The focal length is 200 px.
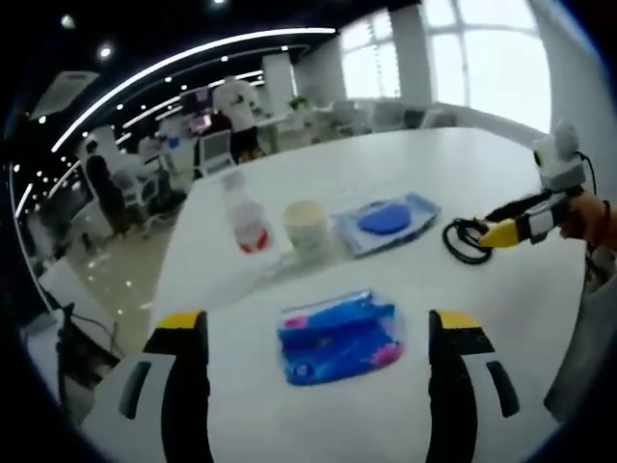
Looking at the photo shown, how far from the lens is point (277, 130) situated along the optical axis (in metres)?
2.593

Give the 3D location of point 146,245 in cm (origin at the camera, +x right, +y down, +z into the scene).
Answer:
(-216.2, 24.3, 191.9)

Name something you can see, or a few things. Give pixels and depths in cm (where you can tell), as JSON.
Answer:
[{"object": "blue-and-pink plastic packet", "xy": [340, 337], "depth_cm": 19.7}, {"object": "clear pouch", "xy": [387, 220]}, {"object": "white tabletop", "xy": [415, 175], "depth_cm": 55.5}]

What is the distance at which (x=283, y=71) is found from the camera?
434.8cm

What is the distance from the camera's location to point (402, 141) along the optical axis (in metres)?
0.910

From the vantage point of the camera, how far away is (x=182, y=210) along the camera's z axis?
0.602m

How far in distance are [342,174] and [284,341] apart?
1.734ft

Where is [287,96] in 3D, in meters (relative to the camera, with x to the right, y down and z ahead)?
(-0.775, -3.486, 4.698)

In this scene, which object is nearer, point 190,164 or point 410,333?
point 410,333

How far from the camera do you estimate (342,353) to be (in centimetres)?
18.5

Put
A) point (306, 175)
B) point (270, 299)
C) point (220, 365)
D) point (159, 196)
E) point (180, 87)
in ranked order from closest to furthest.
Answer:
point (220, 365), point (270, 299), point (306, 175), point (159, 196), point (180, 87)

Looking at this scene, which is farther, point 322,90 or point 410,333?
point 322,90

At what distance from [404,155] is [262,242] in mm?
675

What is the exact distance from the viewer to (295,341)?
0.189 metres

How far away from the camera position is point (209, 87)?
2.237 meters

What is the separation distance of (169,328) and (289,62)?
6.234 m

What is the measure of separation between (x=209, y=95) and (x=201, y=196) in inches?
107.66

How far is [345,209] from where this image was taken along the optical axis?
0.448 metres
